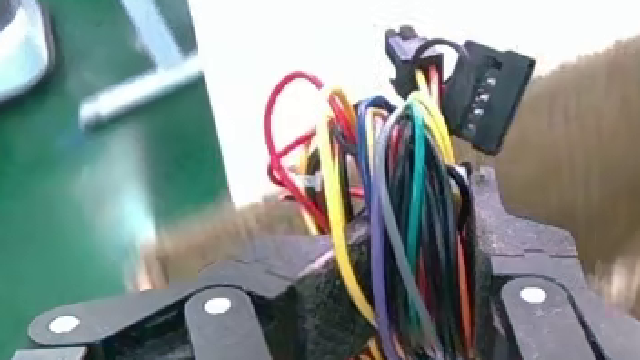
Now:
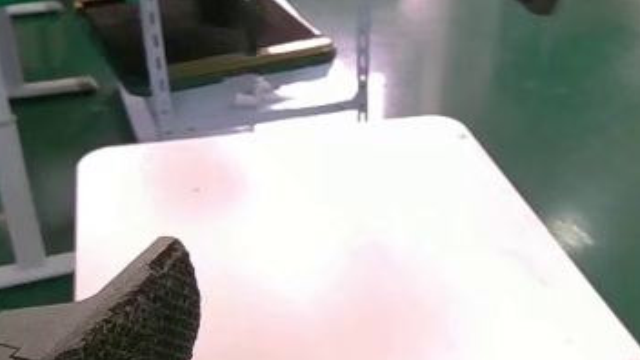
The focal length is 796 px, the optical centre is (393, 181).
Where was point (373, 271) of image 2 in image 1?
out of view
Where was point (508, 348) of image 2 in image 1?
out of view
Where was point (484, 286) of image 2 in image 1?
out of view
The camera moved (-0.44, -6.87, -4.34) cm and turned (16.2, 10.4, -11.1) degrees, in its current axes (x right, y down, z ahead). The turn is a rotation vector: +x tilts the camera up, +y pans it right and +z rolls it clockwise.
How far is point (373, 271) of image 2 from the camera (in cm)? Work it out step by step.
Same point in image 1: out of view, so can't triangulate
Depth by eye ~ 87.8 cm
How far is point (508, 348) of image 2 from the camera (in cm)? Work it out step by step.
Same point in image 1: out of view, so can't triangulate
Depth by eye ~ 78.8 cm
